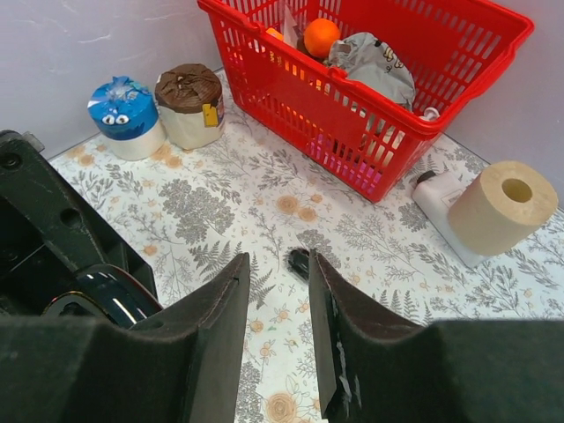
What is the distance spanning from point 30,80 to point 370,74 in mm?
599

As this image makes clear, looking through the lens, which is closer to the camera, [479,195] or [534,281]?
[479,195]

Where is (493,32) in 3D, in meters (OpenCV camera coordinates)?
(0.345, -0.298, 0.557)

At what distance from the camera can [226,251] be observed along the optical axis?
583 millimetres

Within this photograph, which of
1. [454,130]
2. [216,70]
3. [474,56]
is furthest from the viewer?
[216,70]

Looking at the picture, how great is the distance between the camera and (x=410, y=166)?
0.585 m

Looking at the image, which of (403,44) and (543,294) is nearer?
(543,294)

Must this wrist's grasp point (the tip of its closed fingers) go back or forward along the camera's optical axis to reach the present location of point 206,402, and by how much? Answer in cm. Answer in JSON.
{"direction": "back", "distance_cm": 8.1}

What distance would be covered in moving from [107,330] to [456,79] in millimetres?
748

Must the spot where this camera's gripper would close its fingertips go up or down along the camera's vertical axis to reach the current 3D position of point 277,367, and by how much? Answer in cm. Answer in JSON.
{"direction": "down", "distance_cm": 19.9}

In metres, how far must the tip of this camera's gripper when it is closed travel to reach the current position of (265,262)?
0.431

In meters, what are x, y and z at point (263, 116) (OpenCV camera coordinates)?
(-0.037, -0.199, 0.698)

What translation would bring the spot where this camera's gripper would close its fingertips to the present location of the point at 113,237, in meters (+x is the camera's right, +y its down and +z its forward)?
(-0.092, -0.007, 0.041)

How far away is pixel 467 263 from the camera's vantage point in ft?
1.874

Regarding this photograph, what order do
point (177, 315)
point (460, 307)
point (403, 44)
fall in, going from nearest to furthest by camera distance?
point (177, 315), point (460, 307), point (403, 44)

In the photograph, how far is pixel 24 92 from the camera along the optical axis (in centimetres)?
60.8

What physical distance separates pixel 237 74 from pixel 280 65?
5.74 inches

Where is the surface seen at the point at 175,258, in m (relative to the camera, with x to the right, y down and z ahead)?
(-0.177, 0.072, 0.574)

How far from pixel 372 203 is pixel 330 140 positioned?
0.141 m

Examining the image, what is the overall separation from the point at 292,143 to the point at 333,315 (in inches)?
24.68

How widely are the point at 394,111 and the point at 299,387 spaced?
39.0cm

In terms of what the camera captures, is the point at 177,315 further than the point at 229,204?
No

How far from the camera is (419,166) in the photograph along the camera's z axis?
0.682 metres

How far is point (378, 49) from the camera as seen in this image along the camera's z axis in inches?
23.11

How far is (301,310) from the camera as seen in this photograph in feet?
1.760

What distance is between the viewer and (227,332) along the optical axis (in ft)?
0.298

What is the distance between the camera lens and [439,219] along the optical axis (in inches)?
23.39
